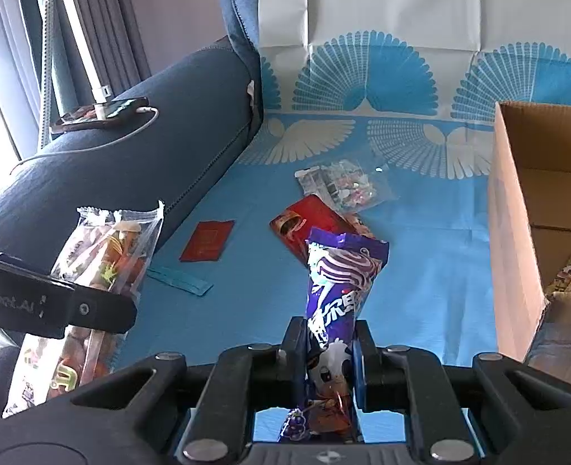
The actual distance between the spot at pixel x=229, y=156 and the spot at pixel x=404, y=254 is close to 38.8 cm.
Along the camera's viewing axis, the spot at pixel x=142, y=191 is 55.5 cm out.
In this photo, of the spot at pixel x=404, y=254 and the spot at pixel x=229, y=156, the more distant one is the spot at pixel x=229, y=156.
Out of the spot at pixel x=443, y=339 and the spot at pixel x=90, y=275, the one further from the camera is the spot at pixel x=443, y=339.
